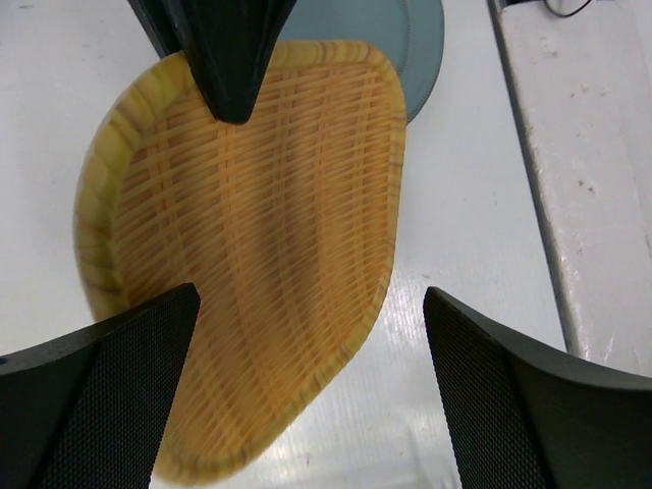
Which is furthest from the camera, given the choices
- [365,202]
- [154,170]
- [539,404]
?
[365,202]

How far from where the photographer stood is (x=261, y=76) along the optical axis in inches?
5.02

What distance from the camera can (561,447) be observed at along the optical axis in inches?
2.48

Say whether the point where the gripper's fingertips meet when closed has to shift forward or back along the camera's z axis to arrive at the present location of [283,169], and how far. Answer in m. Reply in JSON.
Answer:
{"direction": "forward", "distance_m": 0.029}

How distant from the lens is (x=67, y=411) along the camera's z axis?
7.7 cm

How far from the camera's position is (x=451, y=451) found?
0.336m

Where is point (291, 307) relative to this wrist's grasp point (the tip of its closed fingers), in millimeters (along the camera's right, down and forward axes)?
(-12, 15, 69)

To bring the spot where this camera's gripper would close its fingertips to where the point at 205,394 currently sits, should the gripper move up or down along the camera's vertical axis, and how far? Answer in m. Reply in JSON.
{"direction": "down", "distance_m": 0.047}

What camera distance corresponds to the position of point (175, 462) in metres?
0.163

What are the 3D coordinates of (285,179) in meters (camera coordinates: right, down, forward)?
(-0.018, -0.031, 0.182)

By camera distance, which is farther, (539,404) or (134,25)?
(134,25)

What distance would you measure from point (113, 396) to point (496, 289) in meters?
0.315

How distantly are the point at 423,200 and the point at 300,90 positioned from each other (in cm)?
19.2

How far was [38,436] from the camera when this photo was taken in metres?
0.069

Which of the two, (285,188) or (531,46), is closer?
(285,188)

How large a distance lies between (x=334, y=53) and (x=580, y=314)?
0.311 meters

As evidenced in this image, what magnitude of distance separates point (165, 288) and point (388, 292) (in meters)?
0.218

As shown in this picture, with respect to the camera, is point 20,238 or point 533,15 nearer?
point 20,238

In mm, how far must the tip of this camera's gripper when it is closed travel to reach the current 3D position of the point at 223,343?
56

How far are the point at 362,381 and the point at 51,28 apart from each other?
37.0 cm

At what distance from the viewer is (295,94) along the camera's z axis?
0.165 metres

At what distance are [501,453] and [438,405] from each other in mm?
272

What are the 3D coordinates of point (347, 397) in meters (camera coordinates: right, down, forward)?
(0.019, 0.124, 0.327)

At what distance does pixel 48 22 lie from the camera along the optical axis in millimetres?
303

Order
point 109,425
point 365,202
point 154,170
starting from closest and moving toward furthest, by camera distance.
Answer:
point 109,425 < point 154,170 < point 365,202

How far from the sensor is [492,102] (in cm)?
33.7

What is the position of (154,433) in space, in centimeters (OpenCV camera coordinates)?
(-4.9, 5.4, 11.5)
